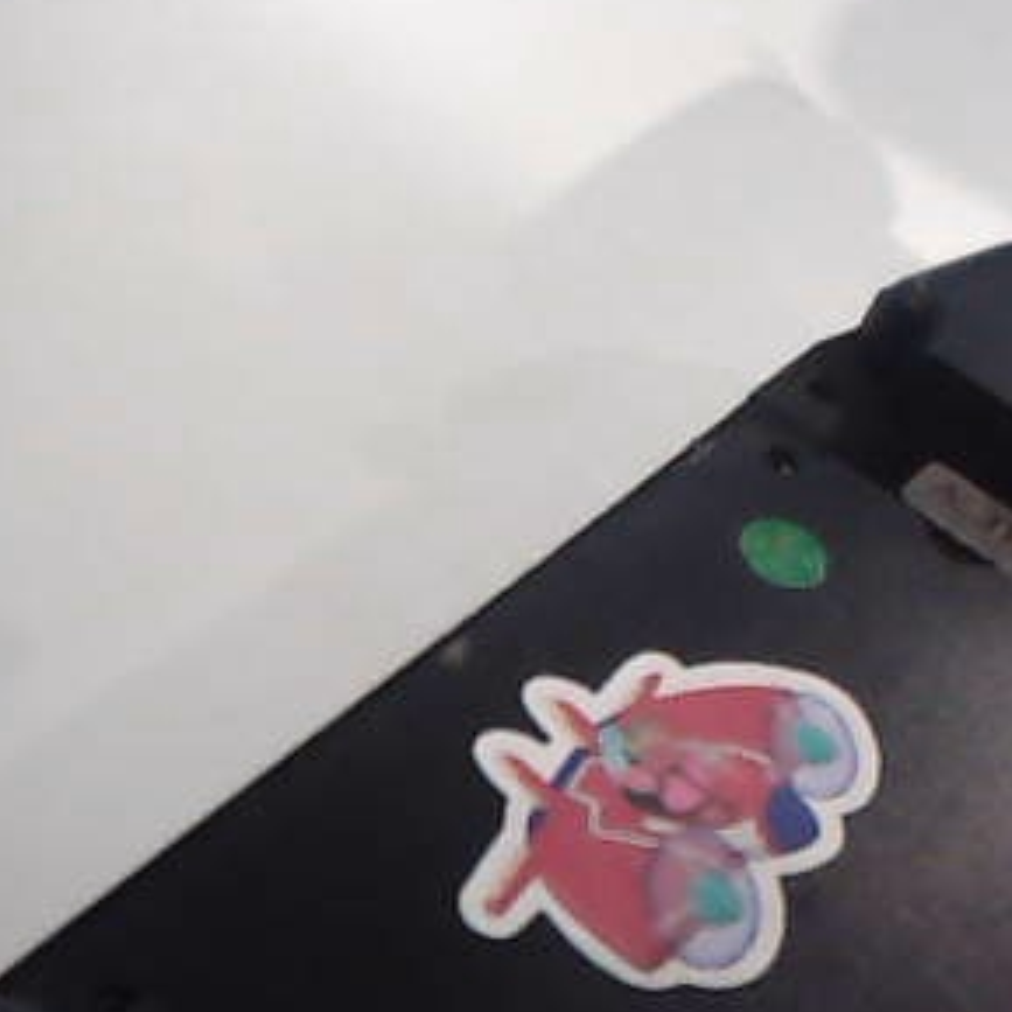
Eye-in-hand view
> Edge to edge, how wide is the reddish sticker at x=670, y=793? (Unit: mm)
Close to 35 mm.
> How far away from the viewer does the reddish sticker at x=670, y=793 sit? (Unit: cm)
Roughly 15.8 cm from the viewpoint.
